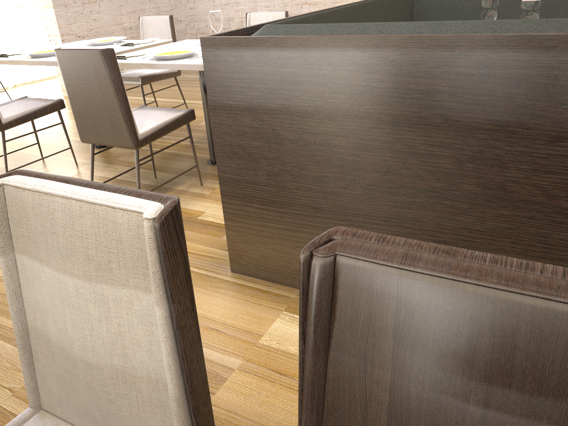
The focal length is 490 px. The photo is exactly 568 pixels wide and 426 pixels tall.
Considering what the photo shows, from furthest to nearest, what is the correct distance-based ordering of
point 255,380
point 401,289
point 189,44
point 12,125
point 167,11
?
point 167,11, point 189,44, point 12,125, point 255,380, point 401,289

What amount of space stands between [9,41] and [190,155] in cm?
457

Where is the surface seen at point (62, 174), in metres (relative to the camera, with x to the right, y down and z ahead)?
(-1.54, -0.12, 3.41)

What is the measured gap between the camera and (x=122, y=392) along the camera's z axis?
0.75 m

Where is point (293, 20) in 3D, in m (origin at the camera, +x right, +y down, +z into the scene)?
(0.04, -0.69, 1.96)

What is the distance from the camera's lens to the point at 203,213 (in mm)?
2691

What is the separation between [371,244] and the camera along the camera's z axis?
51 cm

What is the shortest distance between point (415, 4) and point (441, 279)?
3345 mm

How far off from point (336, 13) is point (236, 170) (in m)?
0.97

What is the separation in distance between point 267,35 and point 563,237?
1.15 metres

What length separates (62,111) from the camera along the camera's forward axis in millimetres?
5201

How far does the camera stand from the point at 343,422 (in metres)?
0.57

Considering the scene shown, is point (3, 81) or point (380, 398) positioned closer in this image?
point (380, 398)

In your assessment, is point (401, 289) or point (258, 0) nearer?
point (401, 289)

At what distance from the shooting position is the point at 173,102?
5196mm

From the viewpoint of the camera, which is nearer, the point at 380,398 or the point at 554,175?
the point at 380,398

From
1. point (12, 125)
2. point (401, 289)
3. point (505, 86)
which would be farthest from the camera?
point (12, 125)

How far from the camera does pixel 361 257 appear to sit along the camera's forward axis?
19.4 inches

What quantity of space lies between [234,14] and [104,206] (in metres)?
6.44

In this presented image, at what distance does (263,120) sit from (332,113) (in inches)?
10.7

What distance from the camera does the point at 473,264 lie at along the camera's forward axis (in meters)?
0.46

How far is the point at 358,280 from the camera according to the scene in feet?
1.64

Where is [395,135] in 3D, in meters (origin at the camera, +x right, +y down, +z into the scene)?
(0.35, -0.18, 1.53)
